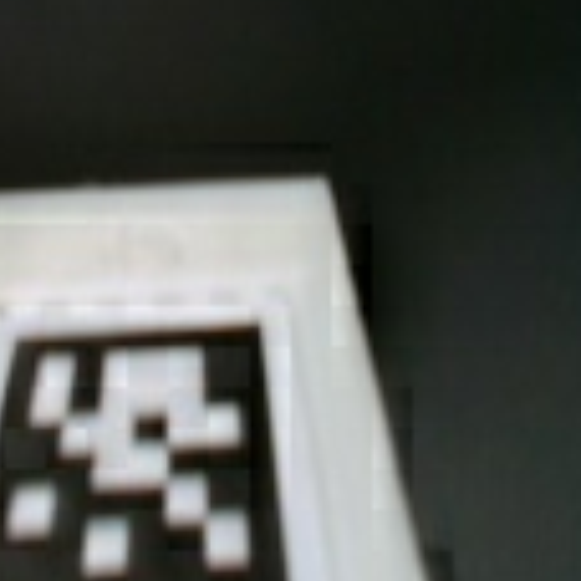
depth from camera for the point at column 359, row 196 Approximately 9.1 cm.
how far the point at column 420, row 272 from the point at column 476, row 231 Approximately 0.7 cm.
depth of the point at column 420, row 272 Approximately 9.4 cm.
